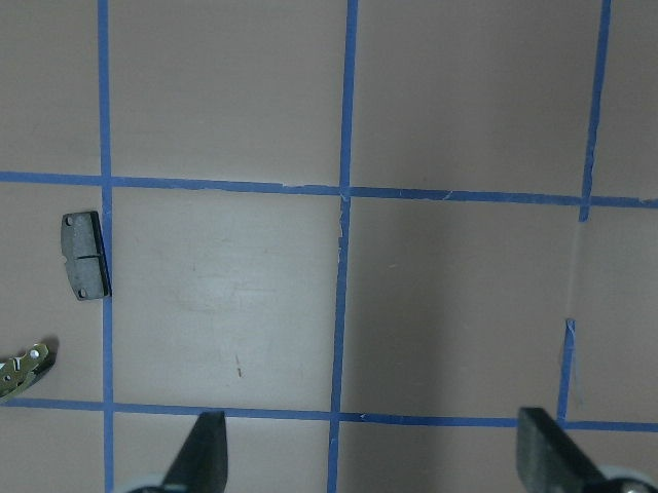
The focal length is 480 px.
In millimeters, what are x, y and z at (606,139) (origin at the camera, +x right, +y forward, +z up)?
(272, 473, 106)

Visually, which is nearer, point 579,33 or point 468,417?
point 579,33

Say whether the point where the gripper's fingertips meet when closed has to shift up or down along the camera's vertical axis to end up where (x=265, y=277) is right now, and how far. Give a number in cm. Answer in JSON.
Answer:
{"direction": "up", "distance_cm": 2.5}

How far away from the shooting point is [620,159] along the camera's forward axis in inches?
18.73

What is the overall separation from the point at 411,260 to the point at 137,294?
285mm

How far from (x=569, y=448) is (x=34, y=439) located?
1.865ft

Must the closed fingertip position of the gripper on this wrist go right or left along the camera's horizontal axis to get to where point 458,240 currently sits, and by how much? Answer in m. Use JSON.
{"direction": "right", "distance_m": 0.115}

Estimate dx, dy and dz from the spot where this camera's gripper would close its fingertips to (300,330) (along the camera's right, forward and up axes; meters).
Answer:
(-0.046, 0.335, -0.030)

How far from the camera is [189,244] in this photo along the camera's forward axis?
48.4 cm

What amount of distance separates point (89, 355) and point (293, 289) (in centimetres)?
22.6

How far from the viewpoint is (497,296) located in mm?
493

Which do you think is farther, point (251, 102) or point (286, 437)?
point (286, 437)

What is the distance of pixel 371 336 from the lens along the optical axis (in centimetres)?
49.7

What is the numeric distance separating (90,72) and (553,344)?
543 millimetres

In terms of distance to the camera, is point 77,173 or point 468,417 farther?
point 468,417

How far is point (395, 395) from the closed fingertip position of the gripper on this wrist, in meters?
0.363

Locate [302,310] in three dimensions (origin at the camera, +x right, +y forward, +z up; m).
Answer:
(-0.032, 0.493, -0.068)

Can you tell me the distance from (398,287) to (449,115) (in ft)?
0.588

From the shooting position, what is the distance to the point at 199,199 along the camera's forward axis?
0.479 m

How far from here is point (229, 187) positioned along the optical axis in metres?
0.477

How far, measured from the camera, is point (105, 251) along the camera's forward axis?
0.484m

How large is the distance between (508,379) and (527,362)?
0.091ft

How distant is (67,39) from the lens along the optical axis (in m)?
0.459

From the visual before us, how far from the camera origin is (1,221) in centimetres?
48.0

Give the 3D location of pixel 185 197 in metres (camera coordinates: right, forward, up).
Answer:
(-0.149, 0.478, 0.048)
